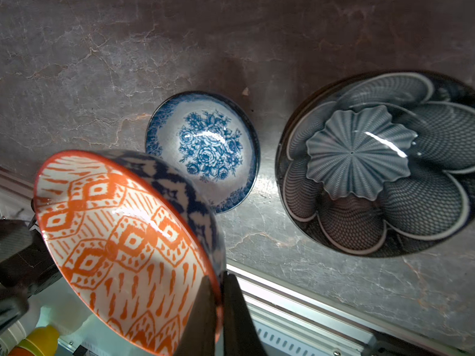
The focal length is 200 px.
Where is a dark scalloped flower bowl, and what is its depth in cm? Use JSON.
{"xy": [386, 162], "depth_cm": 15.7}
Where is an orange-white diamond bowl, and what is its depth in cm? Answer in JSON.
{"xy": [125, 238], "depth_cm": 15.1}
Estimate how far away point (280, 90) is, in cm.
22.3
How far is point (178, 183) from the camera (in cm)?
8.5
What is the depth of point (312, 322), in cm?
31.5
